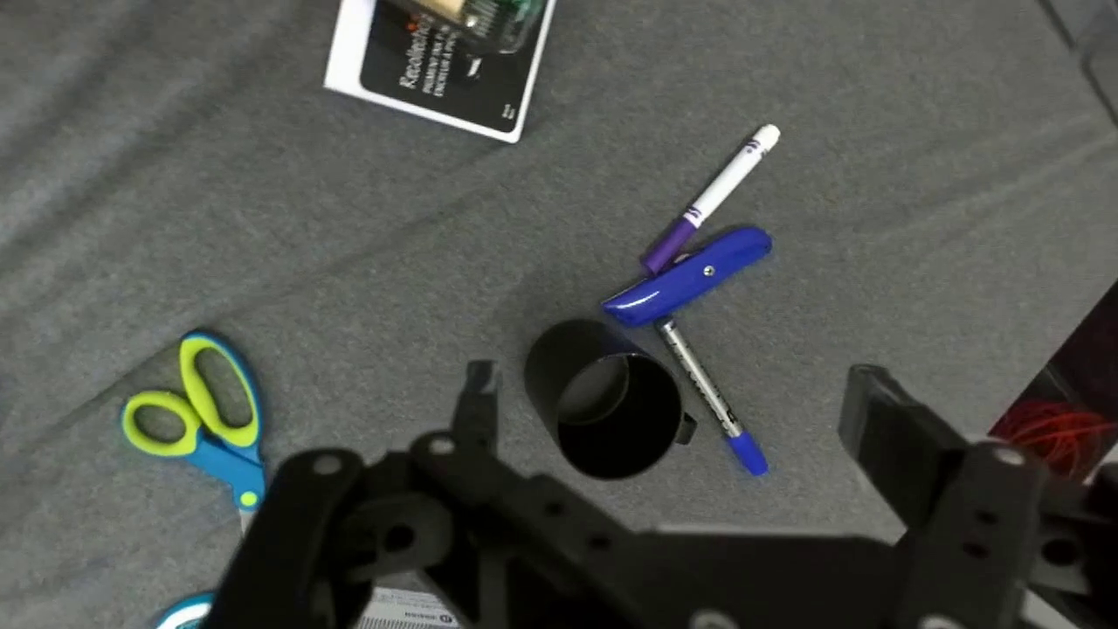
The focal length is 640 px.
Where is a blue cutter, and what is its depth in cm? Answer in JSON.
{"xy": [699, 280], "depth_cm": 48.0}
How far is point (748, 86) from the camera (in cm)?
47.4
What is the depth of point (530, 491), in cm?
9.4
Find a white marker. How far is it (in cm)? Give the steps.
Position in the image: (728, 184)
Opposite edges: (648, 270), (776, 128)
Size in pixels = sqrt((776 - 648)^2 + (270 - 128)^2) = 191 px
Physical size ≈ 14.2 cm
Depth = focal length * physical size / size in pixels = 640 * 14.2 / 191 = 47.6 cm
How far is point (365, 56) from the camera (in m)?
0.384
